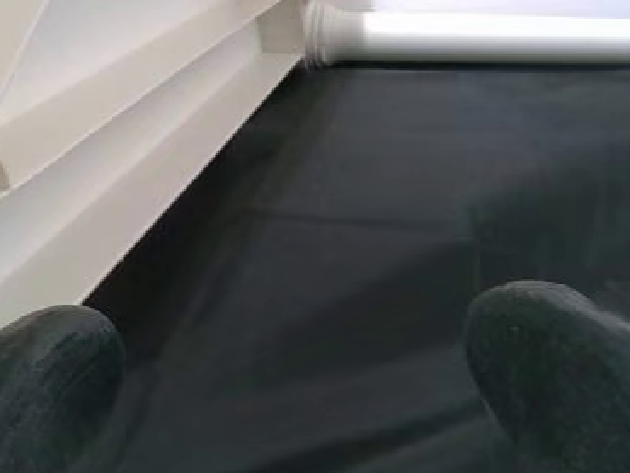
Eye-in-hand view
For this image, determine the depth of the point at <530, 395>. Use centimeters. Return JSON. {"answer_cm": 8.6}
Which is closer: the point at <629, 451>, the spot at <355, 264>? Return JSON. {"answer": "point at <629, 451>"}
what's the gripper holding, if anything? nothing
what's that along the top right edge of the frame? It's a white, rounded, tube-like bar running across the top.
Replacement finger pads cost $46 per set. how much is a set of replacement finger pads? A set costs $46.
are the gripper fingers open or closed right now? They're open, with a wide gap between them.
